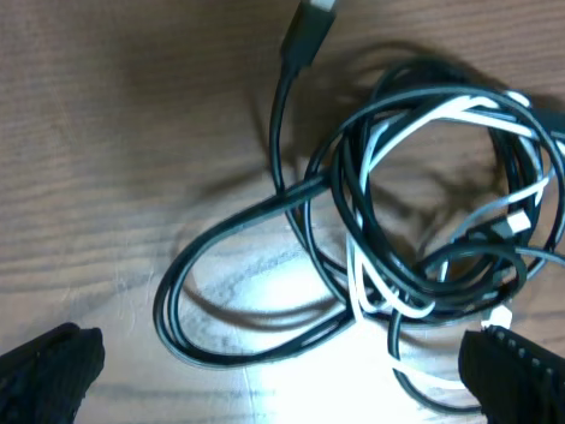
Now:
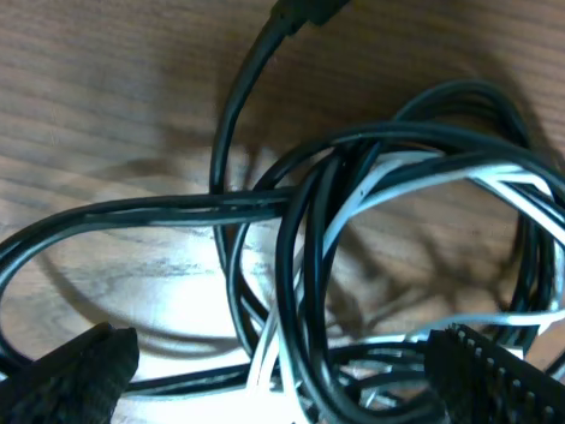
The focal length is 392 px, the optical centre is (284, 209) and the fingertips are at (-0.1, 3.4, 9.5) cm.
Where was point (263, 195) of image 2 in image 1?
[312, 179]
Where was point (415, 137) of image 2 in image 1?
[388, 105]
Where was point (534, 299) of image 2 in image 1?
[523, 180]
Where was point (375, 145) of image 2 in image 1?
[366, 121]
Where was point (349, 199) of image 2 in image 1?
[363, 160]
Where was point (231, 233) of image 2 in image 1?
[299, 215]
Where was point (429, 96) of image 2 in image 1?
[386, 79]
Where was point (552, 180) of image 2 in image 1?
[494, 97]
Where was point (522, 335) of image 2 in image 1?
[525, 207]
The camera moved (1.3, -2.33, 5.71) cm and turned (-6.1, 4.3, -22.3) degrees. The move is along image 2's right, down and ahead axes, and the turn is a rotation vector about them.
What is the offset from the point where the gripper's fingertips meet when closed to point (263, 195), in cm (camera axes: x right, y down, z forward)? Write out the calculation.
Same point in image 1: (312, 179)
Lens distortion: small
Without the rotation = (312, 179) rotated by (6.1, -4.3, 22.3) degrees = (301, 145)
Parallax in y = 145 - 195 = -50 px
Pixels from centre = 145 - 209 = -64 px
Depth = (focal length * move down - pixels from centre * move ahead) / parallax = (392 * (-2.33) - (-64) * 5.71) / (-50) = (-913.36 - (-365.44)) / (-50) = -547.92 / (-50) = 11.0 cm
Right of the camera = (x - centre x) * depth / focal length = (263 - 284) * 11.0 / 392 = -0.6 cm
Down from the camera = (y - centre y) * depth / focal length = (195 - 209) * 11.0 / 392 = -0.4 cm
From the fingertips = (right, down, depth) - fingertips = (-0.6, -0.4, 11.0) - (-0.1, 3.4, 9.5) = (-0.5, -3.8, 1.5) cm
Is that point where the fingertips would close? no
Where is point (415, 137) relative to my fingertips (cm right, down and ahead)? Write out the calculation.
Same point in image 1: (388, 105)
Lens distortion: small
Without the rotation = (388, 105) rotated by (6.1, -4.3, 22.3) degrees = (400, 105)
Parallax in y = 105 - 137 = -32 px
Pixels from centre = 105 - 209 = -104 px
Depth = (focal length * move down - pixels from centre * move ahead) / parallax = (392 * (-2.33) - (-104) * 5.71) / (-32) = (-913.36 - (-593.84)) / (-32) = -319.52 / (-32) = 10.0 cm
Right of the camera = (x - centre x) * depth / focal length = (415 - 284) * 10.0 / 392 = 3.3 cm
Down from the camera = (y - centre y) * depth / focal length = (137 - 209) * 10.0 / 392 = -1.8 cm
From the fingertips = (right, down, depth) - fingertips = (3.3, -1.8, 10.0) - (-0.1, 3.4, 9.5) = (3.4, -5.2, 0.5) cm
Is that point where the fingertips would close? no
